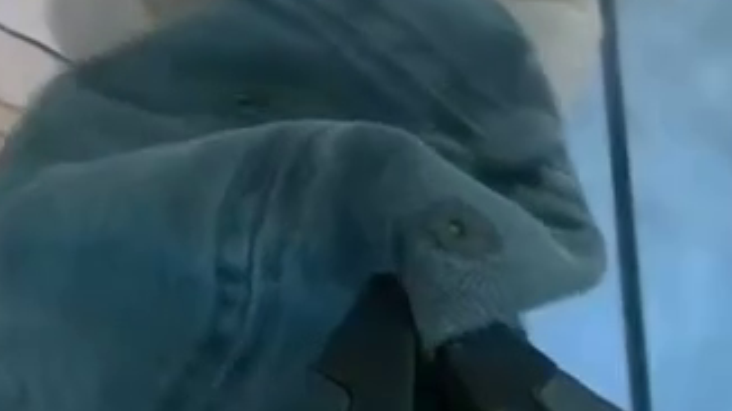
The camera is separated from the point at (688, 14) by 2.32m.
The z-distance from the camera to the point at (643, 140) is 2.05m.
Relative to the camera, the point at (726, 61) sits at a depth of 2.36m.
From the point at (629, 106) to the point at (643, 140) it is 0.10m.
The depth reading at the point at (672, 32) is 2.25m.
